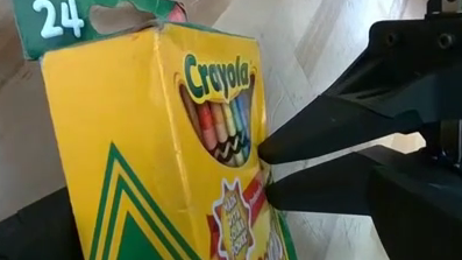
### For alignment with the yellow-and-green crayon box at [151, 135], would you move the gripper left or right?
left

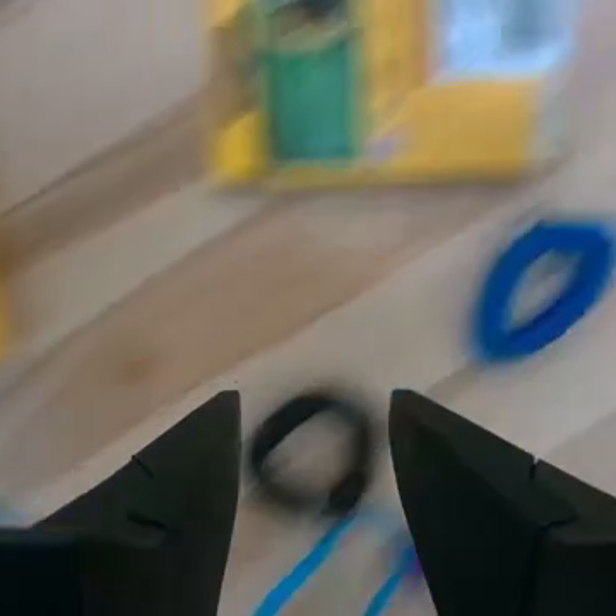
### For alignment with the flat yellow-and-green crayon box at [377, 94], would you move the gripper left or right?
right

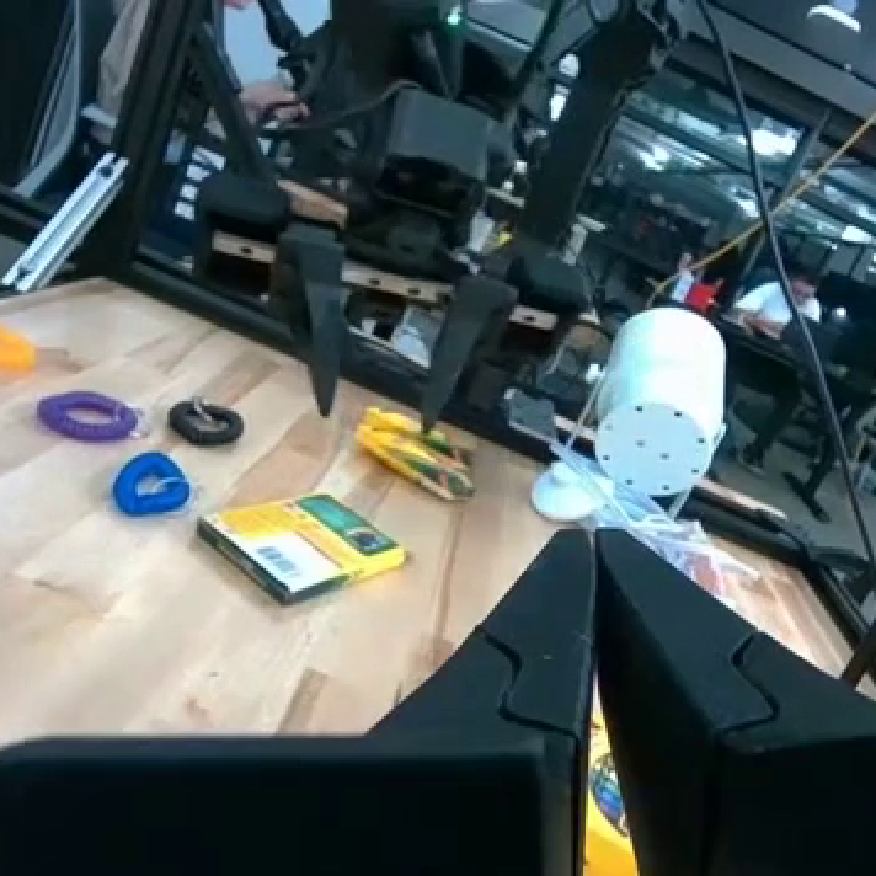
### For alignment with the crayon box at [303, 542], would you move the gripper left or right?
left

